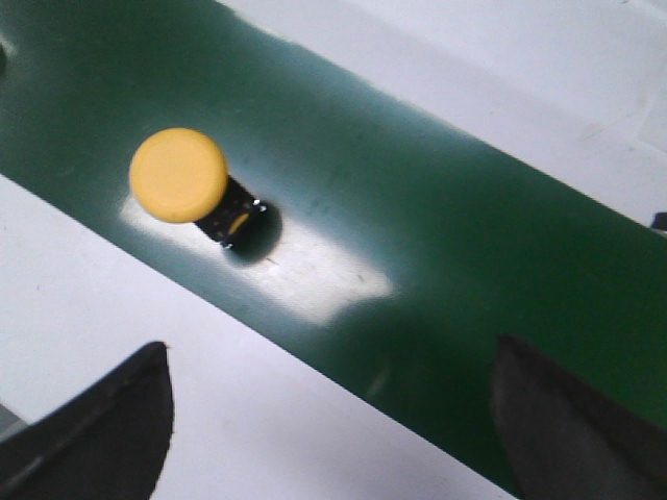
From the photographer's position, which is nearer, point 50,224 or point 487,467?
point 487,467

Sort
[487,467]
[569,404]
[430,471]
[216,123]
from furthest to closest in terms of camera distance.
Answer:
1. [430,471]
2. [216,123]
3. [487,467]
4. [569,404]

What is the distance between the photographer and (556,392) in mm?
88

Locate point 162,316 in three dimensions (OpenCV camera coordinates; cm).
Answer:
(-11.0, 5.1, 33.7)

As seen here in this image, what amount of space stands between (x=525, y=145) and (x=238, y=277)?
0.670 ft

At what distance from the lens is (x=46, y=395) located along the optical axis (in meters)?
0.334

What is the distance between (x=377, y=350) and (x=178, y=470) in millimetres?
161

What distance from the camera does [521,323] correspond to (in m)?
0.256

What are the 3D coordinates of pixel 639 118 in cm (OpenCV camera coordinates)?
(20.0, -7.7, 33.5)

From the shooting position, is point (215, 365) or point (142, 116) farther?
point (215, 365)

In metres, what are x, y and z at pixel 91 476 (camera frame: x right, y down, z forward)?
(-0.036, 0.036, 0.078)

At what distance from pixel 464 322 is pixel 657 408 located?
98mm

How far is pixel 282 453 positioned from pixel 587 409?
0.887 feet

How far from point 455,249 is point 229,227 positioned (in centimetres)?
11.7

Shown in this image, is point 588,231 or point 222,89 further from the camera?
point 222,89

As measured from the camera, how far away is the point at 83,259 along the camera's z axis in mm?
345

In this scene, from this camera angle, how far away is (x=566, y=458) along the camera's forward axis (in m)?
0.084

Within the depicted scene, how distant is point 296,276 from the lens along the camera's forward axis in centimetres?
26.5

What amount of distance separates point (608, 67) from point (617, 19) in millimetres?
36

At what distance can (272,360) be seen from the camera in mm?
329

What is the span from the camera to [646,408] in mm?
247

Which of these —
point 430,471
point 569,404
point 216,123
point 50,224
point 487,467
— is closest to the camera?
point 569,404

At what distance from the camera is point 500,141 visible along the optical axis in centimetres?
33.6
